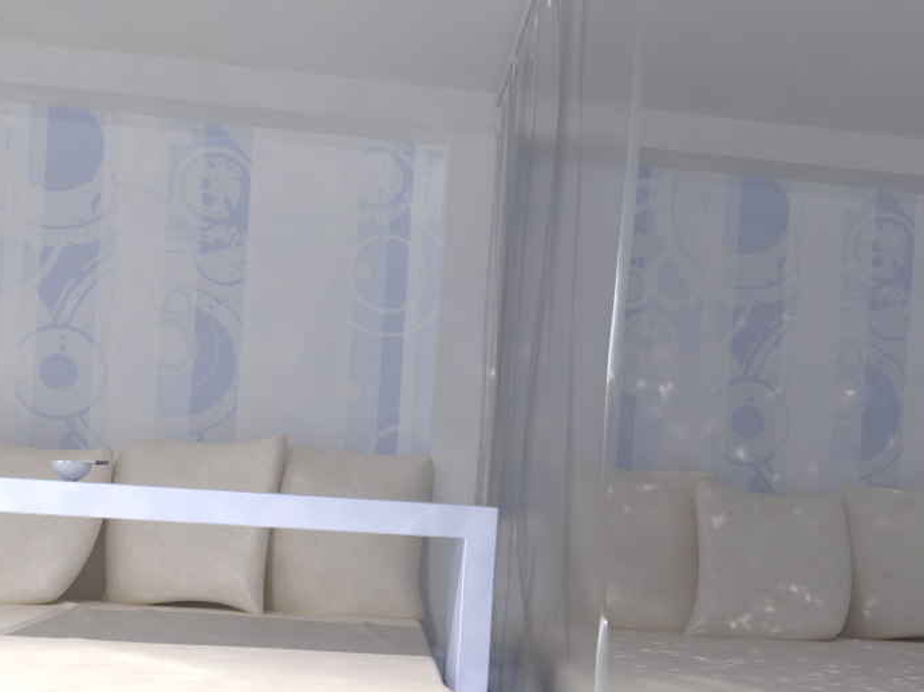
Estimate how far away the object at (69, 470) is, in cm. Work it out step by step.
Opposite edges: (51, 466), (93, 467)
True size ≈ 9.0 cm
Apparent size = sqrt((93 - 51)^2 + (467 - 466)^2) = 42 px
Focal length ≈ 1190 px
Depth = focal length * true size / apparent size = 1190 * 9.0 / 42 = 255.0 cm
